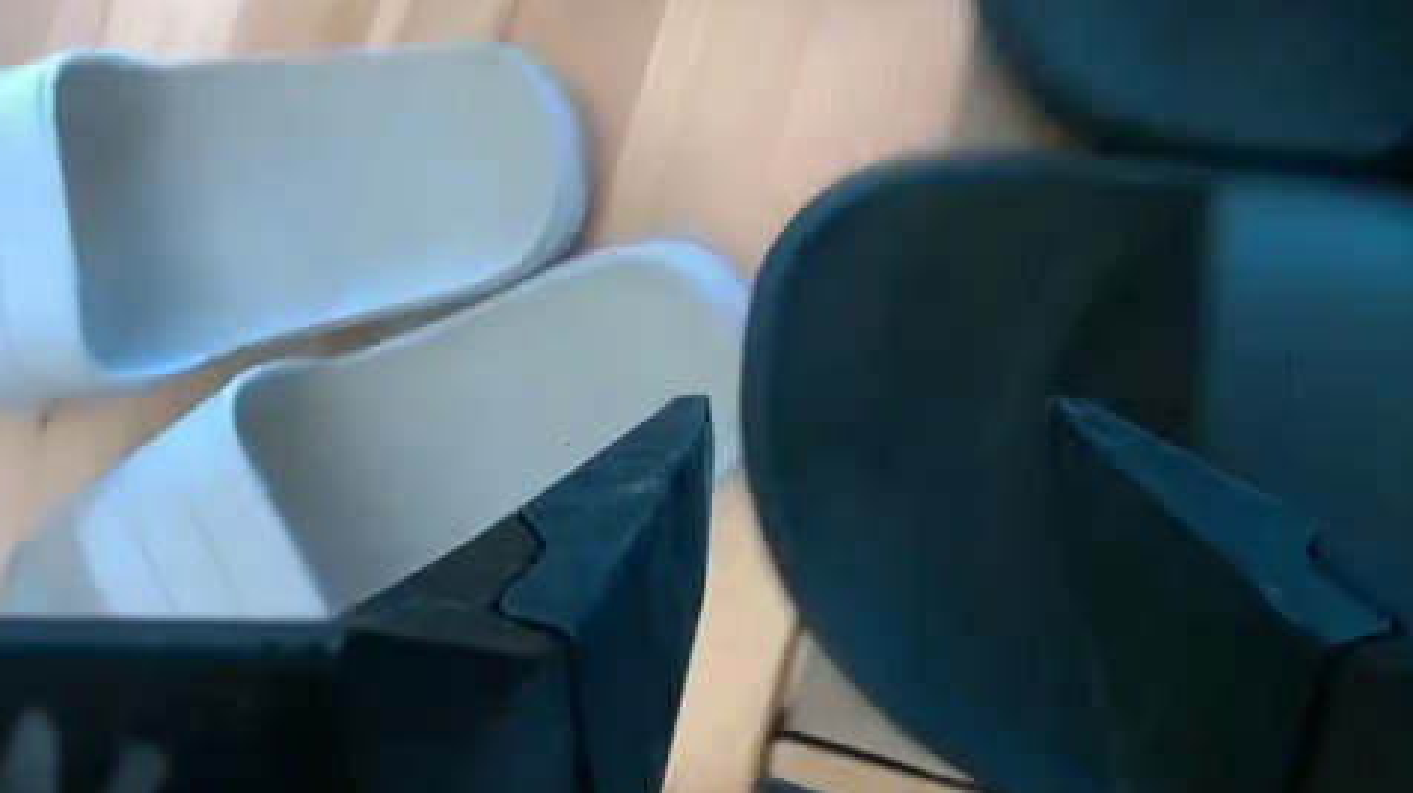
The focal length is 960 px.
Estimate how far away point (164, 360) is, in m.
0.289
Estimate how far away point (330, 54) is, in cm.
30.1
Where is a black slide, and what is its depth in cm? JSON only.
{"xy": [1384, 28], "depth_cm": 22.2}
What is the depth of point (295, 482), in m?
0.277
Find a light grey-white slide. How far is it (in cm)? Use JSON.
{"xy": [102, 218], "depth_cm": 28.0}
